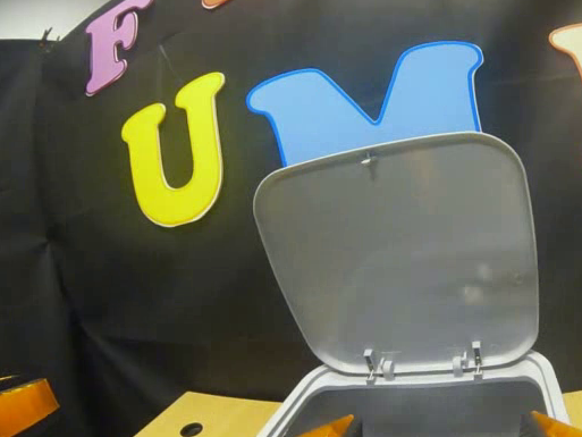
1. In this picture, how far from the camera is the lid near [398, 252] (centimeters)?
24.3 cm
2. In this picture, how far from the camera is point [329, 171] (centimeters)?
24.2 cm
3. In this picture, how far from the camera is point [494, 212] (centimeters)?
20.6 cm
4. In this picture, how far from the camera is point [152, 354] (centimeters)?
78.5 cm
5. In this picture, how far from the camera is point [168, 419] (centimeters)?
67.0 cm
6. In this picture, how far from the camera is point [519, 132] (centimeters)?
42.3 cm
